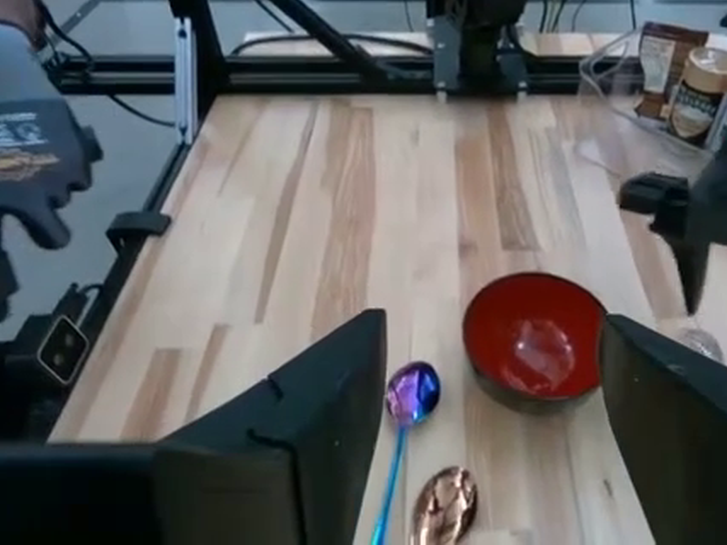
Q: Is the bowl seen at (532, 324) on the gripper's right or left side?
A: right
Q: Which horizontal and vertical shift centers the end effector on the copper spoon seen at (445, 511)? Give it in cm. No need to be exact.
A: left: 1 / down: 24
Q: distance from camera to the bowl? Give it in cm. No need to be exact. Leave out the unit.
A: 45
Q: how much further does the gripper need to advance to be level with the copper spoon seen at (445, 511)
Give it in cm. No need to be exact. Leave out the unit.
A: 18
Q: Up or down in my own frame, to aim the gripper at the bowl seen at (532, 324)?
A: down
